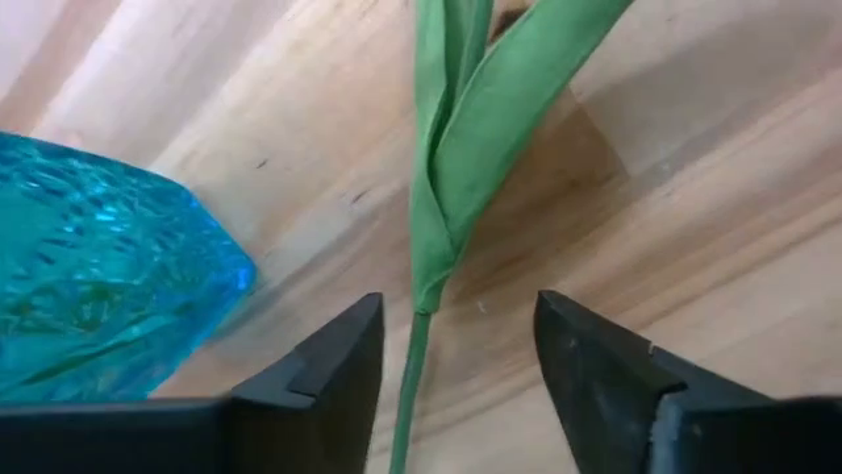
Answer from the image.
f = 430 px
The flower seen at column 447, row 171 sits 4 cm from the gripper's fingertips.
